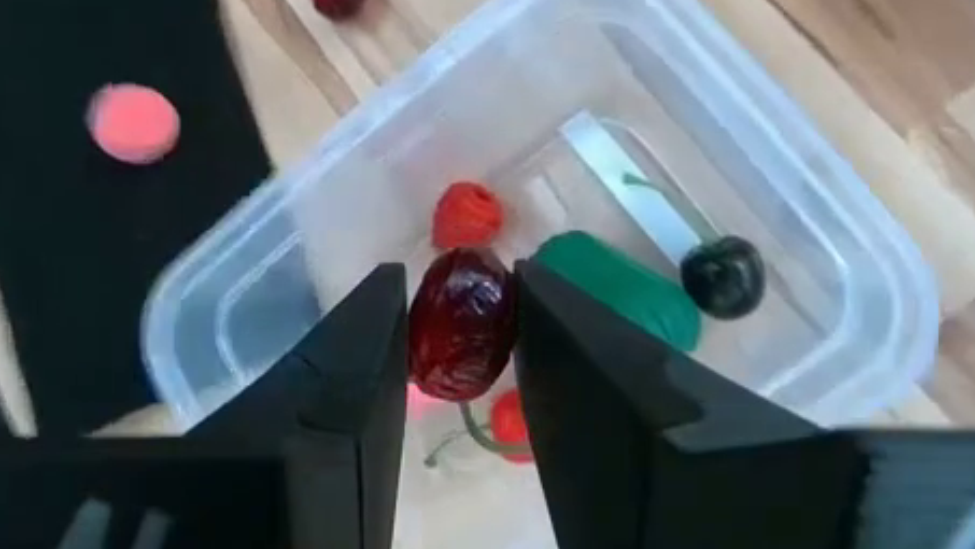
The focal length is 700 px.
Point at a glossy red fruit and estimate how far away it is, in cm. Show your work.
Position in the image: (461, 321)
Edges: (462, 250), (462, 401)
Apparent span = 401 - 250 = 151 px
Physical span ≈ 2.2 cm
Distance from the camera = focal length × physical span / apparent span = 700 × 2.2 / 151 = 10.2 cm
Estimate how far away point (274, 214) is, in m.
0.194
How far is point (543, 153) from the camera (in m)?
0.254
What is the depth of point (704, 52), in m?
0.158
